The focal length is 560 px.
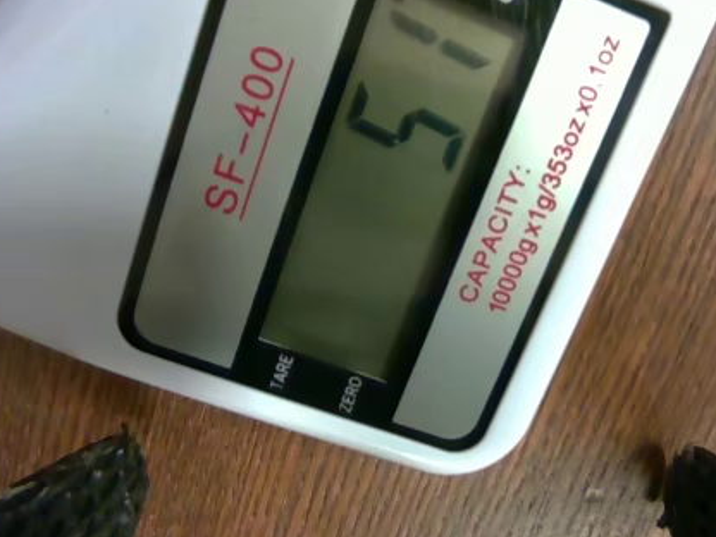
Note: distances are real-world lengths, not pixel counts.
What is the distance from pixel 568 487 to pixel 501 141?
2.54 inches

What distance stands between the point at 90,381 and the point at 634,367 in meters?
0.099

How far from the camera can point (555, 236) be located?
0.075 meters

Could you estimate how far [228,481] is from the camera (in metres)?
0.109

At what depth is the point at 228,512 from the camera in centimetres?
11.0

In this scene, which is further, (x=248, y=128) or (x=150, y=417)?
(x=150, y=417)

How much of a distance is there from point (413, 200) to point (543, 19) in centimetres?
2.9

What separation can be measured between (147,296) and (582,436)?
0.075 m

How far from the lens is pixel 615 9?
2.75 inches

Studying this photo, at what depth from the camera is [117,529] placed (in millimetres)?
90

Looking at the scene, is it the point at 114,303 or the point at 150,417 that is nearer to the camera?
the point at 114,303

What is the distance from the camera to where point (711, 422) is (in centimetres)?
9.1

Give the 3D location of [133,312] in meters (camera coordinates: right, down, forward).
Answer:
(-0.031, 0.006, 0.081)

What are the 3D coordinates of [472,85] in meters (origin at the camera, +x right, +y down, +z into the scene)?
(0.015, -0.024, 0.073)

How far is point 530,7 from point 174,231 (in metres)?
0.056

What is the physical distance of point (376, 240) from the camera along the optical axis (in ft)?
0.255

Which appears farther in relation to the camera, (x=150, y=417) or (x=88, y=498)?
(x=150, y=417)

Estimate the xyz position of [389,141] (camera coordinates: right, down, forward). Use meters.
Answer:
(0.004, -0.017, 0.075)

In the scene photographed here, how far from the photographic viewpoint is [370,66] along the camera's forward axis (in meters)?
0.073

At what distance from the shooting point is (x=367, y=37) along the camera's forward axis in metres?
0.073
